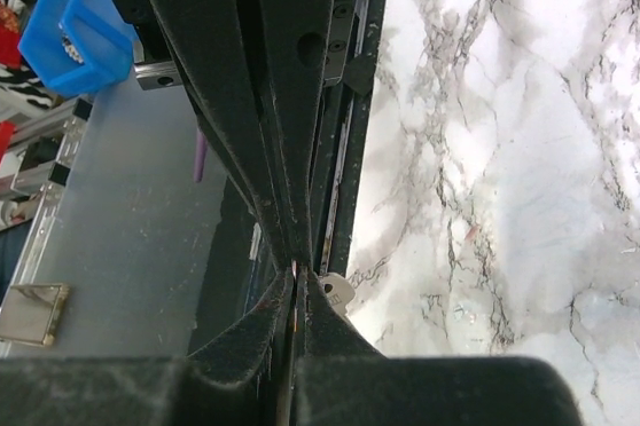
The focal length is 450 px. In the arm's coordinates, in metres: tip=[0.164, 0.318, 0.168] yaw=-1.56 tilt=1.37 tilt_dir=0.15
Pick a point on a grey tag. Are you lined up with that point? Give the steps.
Grey tag: pixel (336, 286)
Going straight down, the gripper lands at: (455, 349)
Gap right in the picture ≈ -0.006 m
Gap up in the picture ≈ 0.008 m
Picture right, in the arm's axes = (cos(yaw), sin(yaw)) = (cos(-1.56), sin(-1.56)) = (0.011, -1.000)
Picture up, in the arm's axes = (-sin(yaw), cos(yaw)) = (1.000, 0.011)
Move = gap right × picture right + gap up × picture up = -0.006 × (0.011, -1.000) + 0.008 × (1.000, 0.011) = (0.008, 0.006) m
New position = tip + move = (0.164, 0.318) + (0.008, 0.006) = (0.172, 0.324) m
Length of the move = √(0.008² + 0.006²) = 0.010 m
Lined up (within 0.02 m)? 0.010 < 0.02, so yes
